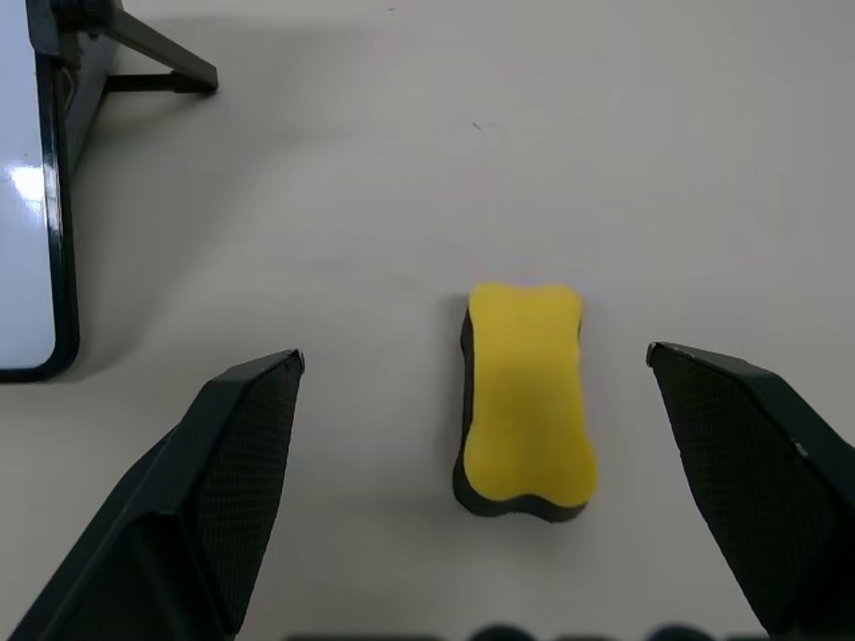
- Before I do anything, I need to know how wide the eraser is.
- 0.034 meters.
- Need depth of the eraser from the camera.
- 0.152 meters.
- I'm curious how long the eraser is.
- 0.069 meters.
